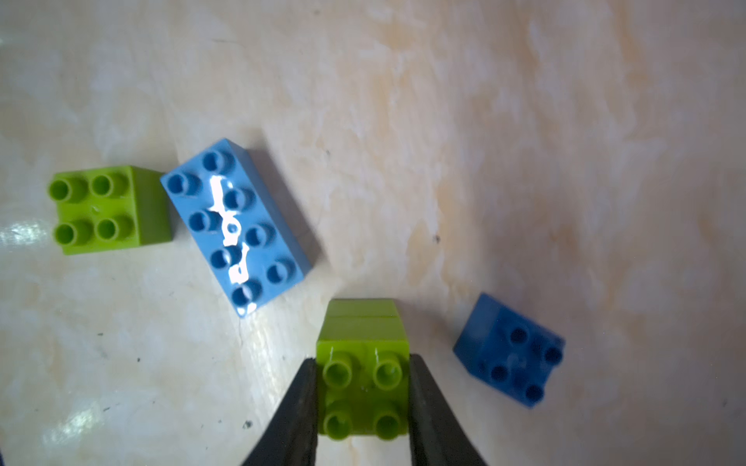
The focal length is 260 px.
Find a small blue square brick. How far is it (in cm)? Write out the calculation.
Location: (509, 352)
Edges: (489, 384), (527, 318)
Size in the image = sqrt((527 - 489)^2 + (384 - 318)^2) = 76 px
True size ≈ 3.0 cm
Depth = focal length * true size / size in the image = 260 * 3.0 / 76 = 10.3 cm
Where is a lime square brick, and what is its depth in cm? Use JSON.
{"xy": [112, 204], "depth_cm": 10.5}
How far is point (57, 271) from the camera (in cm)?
12.4
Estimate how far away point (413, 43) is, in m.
0.125
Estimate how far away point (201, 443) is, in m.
0.128
